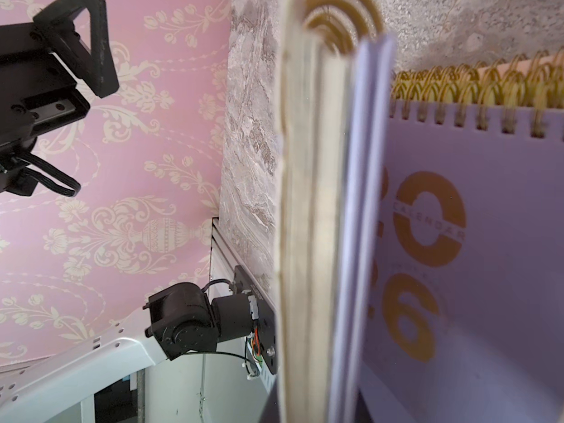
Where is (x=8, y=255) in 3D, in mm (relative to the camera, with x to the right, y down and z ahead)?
(-511, 76, 629)

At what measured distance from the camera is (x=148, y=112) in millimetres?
650

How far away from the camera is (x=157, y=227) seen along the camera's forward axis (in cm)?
72.6

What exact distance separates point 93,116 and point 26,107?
423 millimetres

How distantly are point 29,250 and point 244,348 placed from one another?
46.4 cm

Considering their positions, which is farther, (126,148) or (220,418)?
(220,418)

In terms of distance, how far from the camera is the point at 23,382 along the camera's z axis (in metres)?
0.393

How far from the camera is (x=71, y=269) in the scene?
0.681 meters

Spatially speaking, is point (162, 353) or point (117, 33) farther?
point (117, 33)

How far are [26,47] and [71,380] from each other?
34.3 cm

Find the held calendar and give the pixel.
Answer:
(322, 220)

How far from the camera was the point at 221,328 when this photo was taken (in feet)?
1.518

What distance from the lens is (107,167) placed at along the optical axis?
0.650m

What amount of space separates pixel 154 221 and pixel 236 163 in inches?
10.25

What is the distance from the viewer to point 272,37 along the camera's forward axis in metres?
0.434

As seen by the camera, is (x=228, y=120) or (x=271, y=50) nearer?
(x=271, y=50)

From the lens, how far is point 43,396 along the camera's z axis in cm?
38.5

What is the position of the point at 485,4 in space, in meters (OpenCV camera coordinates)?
(0.122, -0.115, 0.168)
